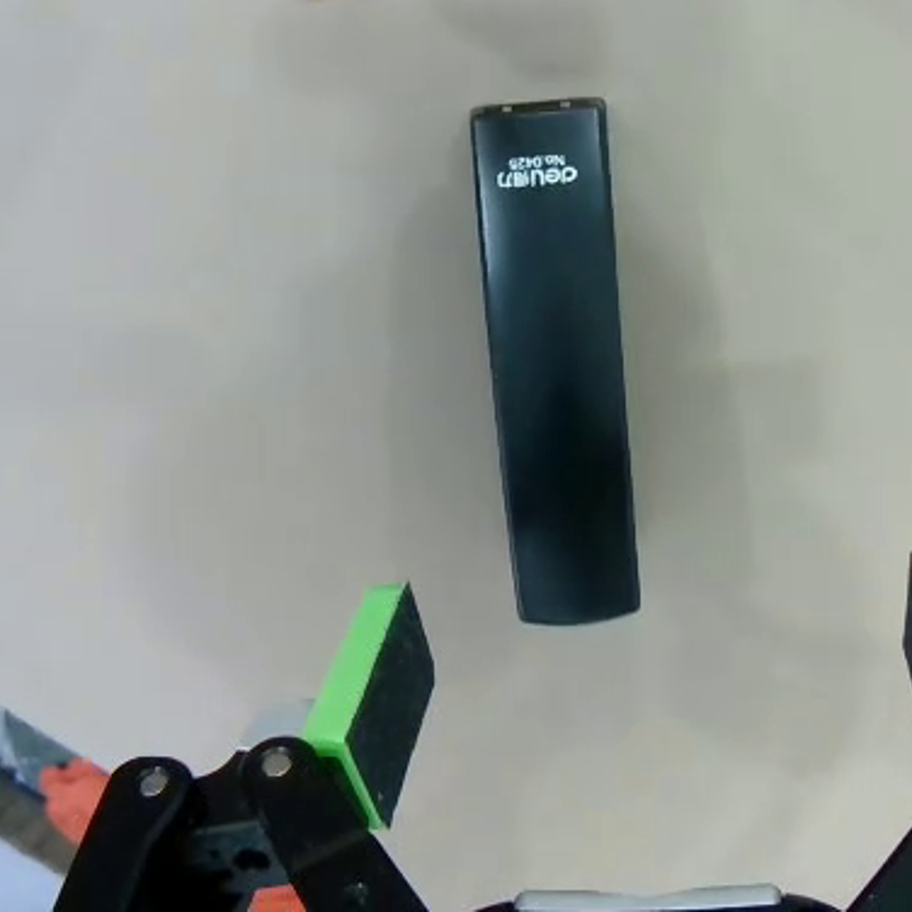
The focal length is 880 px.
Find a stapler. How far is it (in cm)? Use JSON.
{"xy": [554, 355], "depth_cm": 18.0}
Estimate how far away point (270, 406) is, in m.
0.23
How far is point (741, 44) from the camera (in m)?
0.21
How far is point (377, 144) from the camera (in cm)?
21.2
